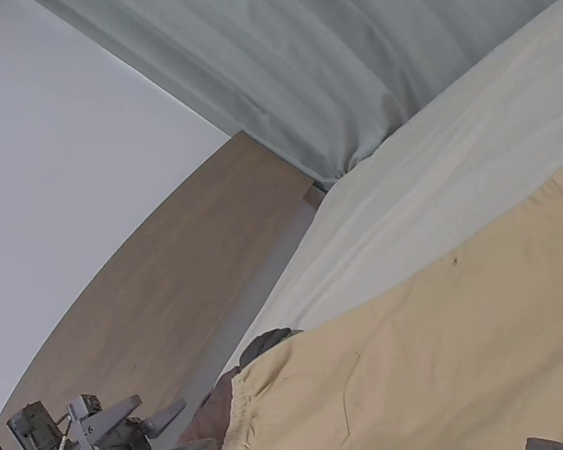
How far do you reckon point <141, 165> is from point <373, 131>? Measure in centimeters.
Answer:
approx. 88cm
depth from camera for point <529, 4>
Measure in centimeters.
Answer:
approx. 68cm
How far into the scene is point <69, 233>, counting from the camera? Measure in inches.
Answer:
approx. 42in
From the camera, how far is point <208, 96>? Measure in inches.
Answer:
approx. 56in
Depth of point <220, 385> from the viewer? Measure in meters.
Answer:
approx. 0.57m
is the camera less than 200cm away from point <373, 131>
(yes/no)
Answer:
yes
